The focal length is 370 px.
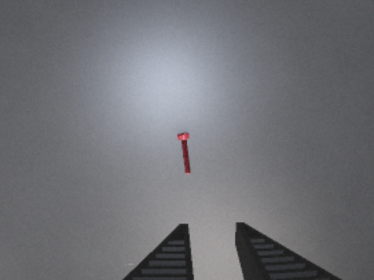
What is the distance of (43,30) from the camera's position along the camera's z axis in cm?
22.7

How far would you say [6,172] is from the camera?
24.4 cm

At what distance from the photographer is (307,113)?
0.251 meters

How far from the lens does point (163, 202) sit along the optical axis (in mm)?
256

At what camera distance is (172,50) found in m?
0.236

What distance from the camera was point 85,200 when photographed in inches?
9.94

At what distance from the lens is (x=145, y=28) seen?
23.2 centimetres

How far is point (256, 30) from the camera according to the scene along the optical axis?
237 millimetres

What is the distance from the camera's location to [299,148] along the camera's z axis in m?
0.256
